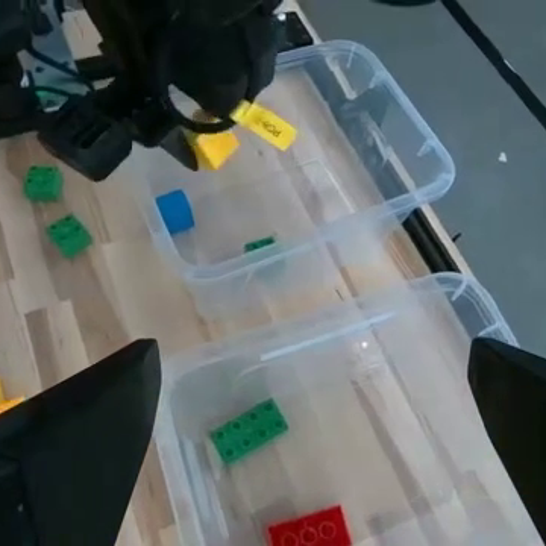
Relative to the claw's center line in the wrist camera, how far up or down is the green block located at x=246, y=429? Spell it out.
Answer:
Down: two hundred twenty-six millimetres
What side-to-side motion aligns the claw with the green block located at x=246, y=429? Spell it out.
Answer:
Left: thirty-six millimetres
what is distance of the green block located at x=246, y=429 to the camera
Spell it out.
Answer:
Four hundred thirty-four millimetres
